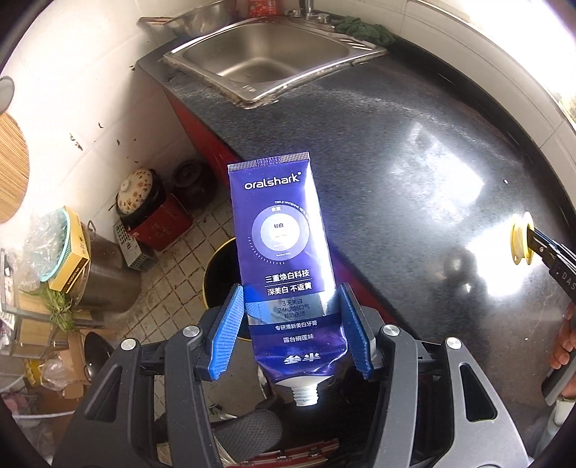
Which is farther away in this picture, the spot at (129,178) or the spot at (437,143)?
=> Of the two, the spot at (129,178) and the spot at (437,143), the farther is the spot at (129,178).
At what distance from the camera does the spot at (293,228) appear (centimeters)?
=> The camera sees the spot at (293,228) at a depth of 12.1 cm.
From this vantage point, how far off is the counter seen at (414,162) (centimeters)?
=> The distance from the camera to the counter seen at (414,162) is 25.2 cm.
